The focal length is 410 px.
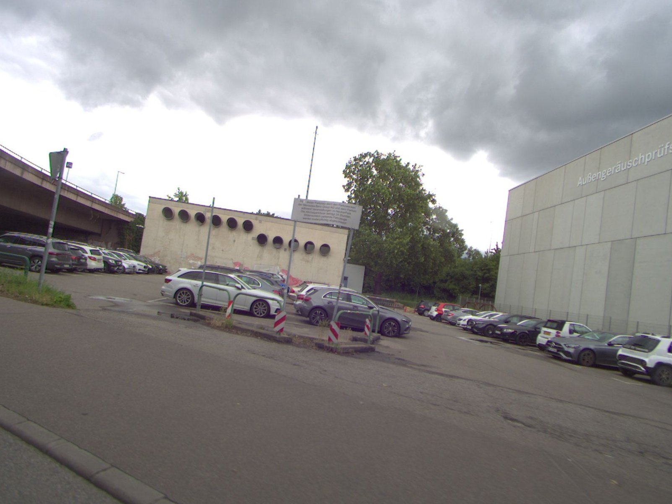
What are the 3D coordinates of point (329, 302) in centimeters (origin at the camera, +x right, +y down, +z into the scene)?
(-23, 181, 1540)

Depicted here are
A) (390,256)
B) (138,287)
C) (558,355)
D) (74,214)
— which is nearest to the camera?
(558,355)

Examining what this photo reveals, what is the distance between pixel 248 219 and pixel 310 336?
2876cm

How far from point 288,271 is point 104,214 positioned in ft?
96.3

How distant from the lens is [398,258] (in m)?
46.7

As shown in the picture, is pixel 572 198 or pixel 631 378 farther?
pixel 572 198

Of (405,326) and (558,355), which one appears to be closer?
(405,326)

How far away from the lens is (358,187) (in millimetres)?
51694

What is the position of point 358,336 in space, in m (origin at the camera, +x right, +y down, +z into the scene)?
(0.70, 2.51, 12.80)

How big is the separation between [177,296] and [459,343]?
36.8 ft

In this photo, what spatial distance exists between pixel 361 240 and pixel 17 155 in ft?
113

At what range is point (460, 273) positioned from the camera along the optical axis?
7146 cm

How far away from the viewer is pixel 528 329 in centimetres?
2140

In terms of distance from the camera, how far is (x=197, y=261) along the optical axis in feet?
126

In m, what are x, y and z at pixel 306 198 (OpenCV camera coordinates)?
(-0.77, -1.31, 10.67)

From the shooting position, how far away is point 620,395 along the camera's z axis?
11054mm

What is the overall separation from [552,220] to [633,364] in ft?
104

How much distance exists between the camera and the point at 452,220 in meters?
53.6

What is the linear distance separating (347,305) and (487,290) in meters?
60.1

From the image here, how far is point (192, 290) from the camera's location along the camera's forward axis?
49.1 ft

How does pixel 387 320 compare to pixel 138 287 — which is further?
pixel 138 287

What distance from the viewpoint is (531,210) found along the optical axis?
47870mm

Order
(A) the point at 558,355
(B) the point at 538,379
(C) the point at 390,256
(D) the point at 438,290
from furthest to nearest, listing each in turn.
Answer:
(D) the point at 438,290
(C) the point at 390,256
(A) the point at 558,355
(B) the point at 538,379
